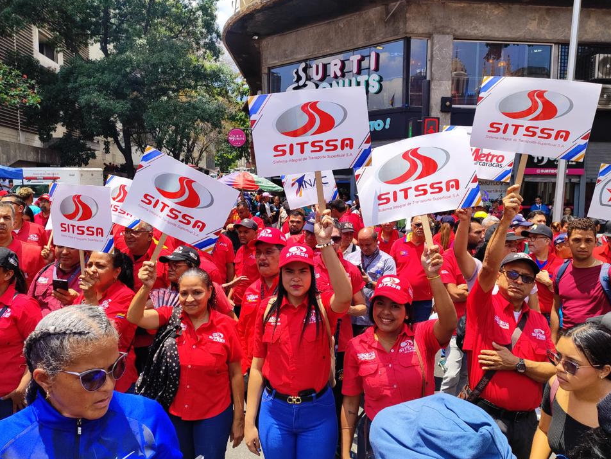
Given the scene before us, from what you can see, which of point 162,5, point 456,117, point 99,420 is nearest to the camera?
point 99,420

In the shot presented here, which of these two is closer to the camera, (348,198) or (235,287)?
(235,287)

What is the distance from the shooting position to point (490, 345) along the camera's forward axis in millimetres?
3079

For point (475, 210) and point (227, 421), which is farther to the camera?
point (475, 210)

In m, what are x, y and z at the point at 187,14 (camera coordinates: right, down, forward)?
(-6.08, -11.08, 24.73)

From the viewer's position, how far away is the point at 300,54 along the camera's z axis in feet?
63.3

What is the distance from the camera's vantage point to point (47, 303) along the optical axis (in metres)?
4.23

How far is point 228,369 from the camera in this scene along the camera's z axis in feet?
11.0

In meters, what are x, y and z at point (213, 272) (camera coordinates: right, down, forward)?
(-0.98, 0.46, 5.08)

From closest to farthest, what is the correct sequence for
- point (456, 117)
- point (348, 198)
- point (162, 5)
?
point (456, 117), point (348, 198), point (162, 5)

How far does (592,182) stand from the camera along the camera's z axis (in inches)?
710

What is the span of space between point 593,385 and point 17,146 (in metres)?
30.0

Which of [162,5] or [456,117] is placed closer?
[456,117]

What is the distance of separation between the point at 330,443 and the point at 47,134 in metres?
26.2

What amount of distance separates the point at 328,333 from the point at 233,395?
2.69 feet

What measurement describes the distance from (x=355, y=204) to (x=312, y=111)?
11.0m

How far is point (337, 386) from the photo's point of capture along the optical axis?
4.15 metres

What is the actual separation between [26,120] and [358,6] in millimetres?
17864

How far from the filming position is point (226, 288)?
19.9ft

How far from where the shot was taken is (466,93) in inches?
666

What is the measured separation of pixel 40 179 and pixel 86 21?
27.3 feet

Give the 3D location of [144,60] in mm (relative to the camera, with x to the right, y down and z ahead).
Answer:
(-7229, -7604, 21540)

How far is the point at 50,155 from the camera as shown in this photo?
2998cm
